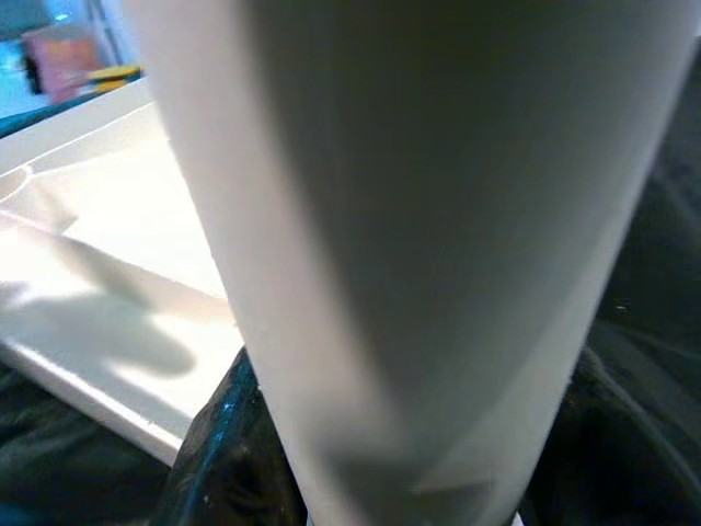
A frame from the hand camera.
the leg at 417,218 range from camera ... 4.7 centimetres
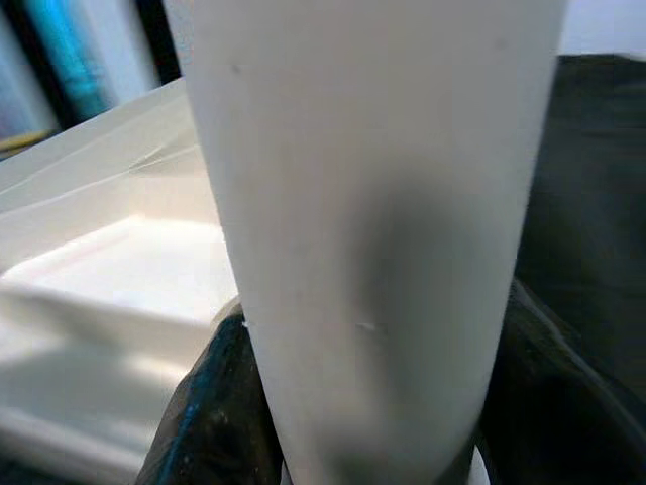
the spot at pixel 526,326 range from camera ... 6.2 centimetres
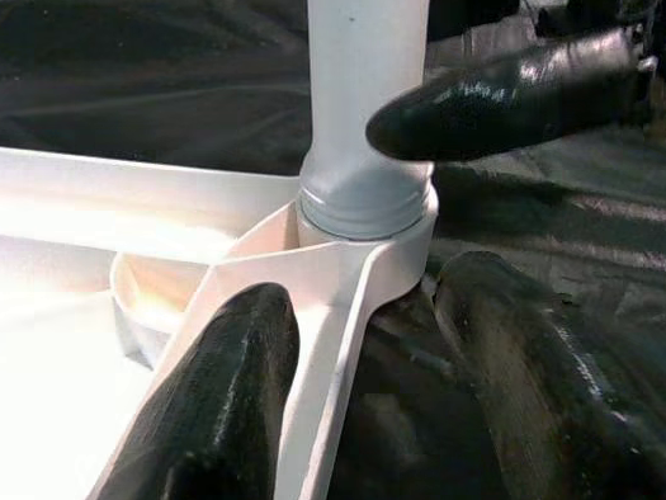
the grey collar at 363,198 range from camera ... 17.2 centimetres
